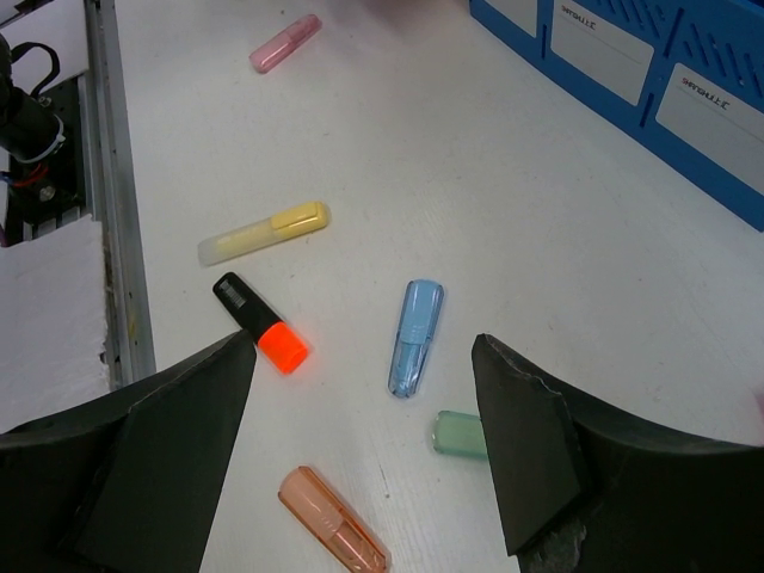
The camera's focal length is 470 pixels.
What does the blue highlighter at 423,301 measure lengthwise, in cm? 8.5 cm
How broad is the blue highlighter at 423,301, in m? 0.024 m
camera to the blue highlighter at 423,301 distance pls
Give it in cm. 33.4 cm
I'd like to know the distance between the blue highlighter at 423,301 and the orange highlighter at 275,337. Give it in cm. 11.4 cm
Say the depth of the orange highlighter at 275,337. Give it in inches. 13.8 in
